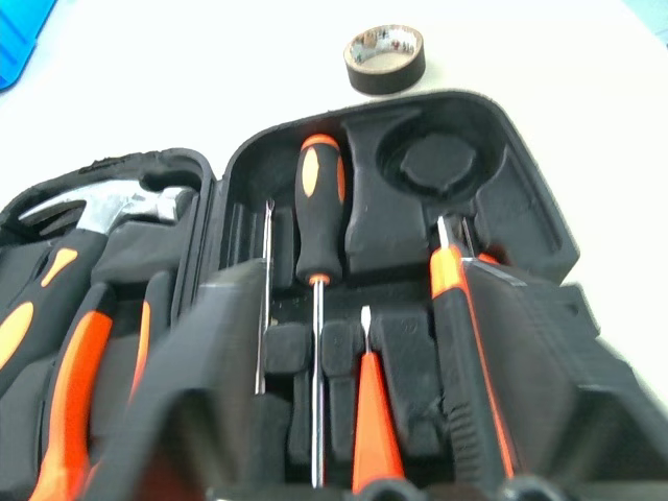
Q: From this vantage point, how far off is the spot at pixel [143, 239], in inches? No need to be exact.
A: Estimated at 8 in.
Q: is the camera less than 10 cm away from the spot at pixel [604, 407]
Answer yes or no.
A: yes
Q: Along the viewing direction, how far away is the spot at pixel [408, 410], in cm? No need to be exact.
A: 14 cm, roughly.
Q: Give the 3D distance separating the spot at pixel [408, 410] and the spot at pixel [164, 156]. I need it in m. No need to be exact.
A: That's roughly 0.19 m.
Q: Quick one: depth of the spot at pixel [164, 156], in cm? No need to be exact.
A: Around 23 cm.
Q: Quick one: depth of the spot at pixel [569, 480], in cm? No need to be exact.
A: The camera is 7 cm from the spot at pixel [569, 480].
